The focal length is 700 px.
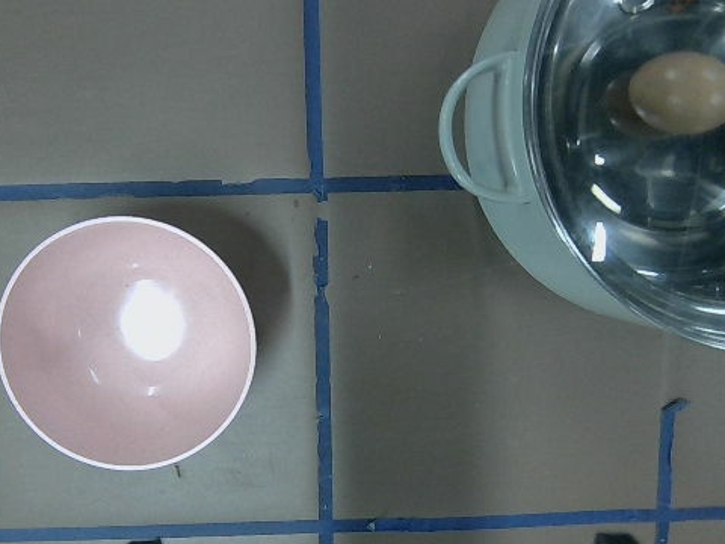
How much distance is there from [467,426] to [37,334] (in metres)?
0.291

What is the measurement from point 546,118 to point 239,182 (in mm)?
210

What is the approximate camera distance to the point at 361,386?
0.478 metres

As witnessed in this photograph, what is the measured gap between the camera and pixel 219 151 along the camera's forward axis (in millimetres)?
455

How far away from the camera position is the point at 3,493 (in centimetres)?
46.9

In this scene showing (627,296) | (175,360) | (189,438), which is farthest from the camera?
(175,360)

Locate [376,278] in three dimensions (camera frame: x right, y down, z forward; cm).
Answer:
(0.9, 0.5, 47.1)

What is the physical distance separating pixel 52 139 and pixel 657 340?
0.426 metres

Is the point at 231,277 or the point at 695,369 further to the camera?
the point at 695,369

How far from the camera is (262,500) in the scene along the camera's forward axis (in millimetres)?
482

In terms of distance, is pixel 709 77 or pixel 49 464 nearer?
pixel 709 77

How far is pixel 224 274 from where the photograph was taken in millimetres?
405

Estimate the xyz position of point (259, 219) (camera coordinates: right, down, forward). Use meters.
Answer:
(-0.069, -0.034, 0.461)

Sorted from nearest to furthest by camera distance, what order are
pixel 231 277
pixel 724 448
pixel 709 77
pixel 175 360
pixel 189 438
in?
pixel 709 77 → pixel 231 277 → pixel 189 438 → pixel 175 360 → pixel 724 448

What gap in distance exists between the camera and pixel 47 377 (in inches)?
16.78

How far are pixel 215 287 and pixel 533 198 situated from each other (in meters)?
0.212

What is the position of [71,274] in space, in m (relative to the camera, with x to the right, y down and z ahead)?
(-0.184, 0.001, 0.432)

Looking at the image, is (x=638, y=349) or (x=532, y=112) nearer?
(x=532, y=112)

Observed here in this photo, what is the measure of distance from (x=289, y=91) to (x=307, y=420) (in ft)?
0.725

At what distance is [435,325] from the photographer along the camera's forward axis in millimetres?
477

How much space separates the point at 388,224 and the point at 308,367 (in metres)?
0.111

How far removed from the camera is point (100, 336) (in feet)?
1.494

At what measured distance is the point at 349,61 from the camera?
454mm
